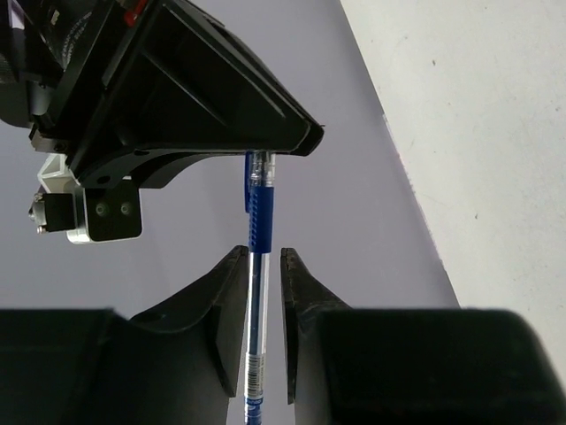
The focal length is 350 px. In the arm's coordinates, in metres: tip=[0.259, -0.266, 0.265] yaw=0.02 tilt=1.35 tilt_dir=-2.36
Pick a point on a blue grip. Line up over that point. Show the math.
Blue grip: pixel (260, 194)
Where the gripper would land: (263, 254)
Error right in the image ≈ -0.025 m
Error up in the image ≈ 0.003 m
Image right, in the arm's axes = (cos(yaw), sin(yaw)) = (cos(0.02), sin(0.02)) = (1.000, 0.020)
Image up, in the arm's axes = (-sin(yaw), cos(yaw)) = (-0.020, 1.000)
Move = error right × image right + error up × image up = -0.025 × (1.000, 0.020) + 0.003 × (-0.020, 1.000) = (-0.025, 0.003) m
Goal = tip + move = (0.259, -0.266) + (-0.025, 0.003) = (0.234, -0.263) m
Length of the move = √((-0.025)² + 0.003²) = 0.025 m
Lined up to begin with (within 0.02 m)? 0.025 ≥ 0.02, so no
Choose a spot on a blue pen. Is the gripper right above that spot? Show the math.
Blue pen: pixel (260, 163)
Where the gripper would land: (263, 254)
Error right in the image ≈ -0.037 m
Error up in the image ≈ 0.003 m
Image right, in the arm's axes = (cos(yaw), sin(yaw)) = (cos(0.02), sin(0.02)) = (1.000, 0.020)
Image up, in the arm's axes = (-sin(yaw), cos(yaw)) = (-0.020, 1.000)
Move = error right × image right + error up × image up = -0.037 × (1.000, 0.020) + 0.003 × (-0.020, 1.000) = (-0.037, 0.002) m
Goal = tip + move = (0.259, -0.266) + (-0.037, 0.002) = (0.222, -0.264) m
Length of the move = √((-0.037)² + 0.002²) = 0.037 m
Lined up (within 0.02 m)? 0.037 ≥ 0.02, so no
